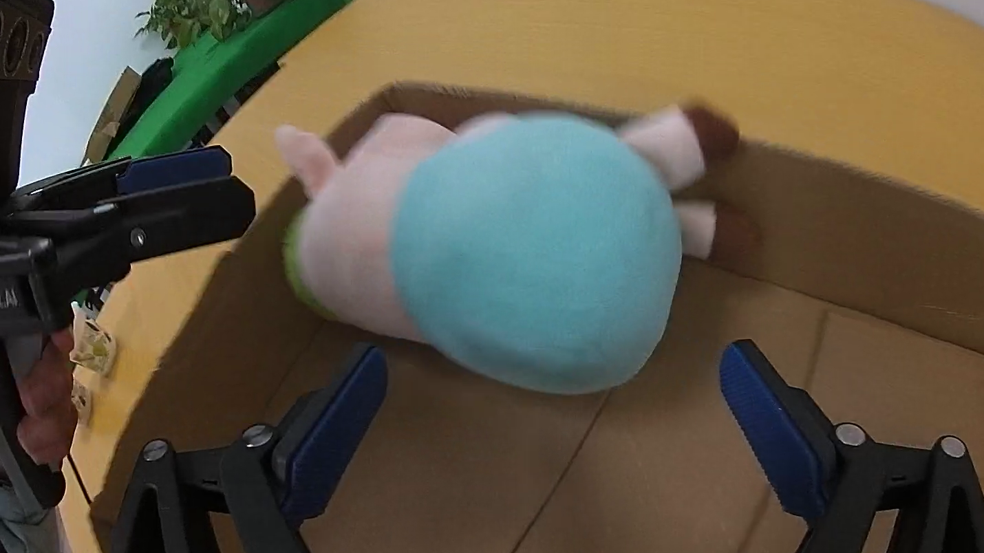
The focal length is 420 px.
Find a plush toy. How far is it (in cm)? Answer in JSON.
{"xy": [525, 244], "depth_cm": 11.8}
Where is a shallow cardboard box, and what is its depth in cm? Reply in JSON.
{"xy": [490, 511], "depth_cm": 14.1}
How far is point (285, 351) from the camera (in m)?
0.198
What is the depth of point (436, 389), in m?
0.178
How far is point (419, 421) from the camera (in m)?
0.170
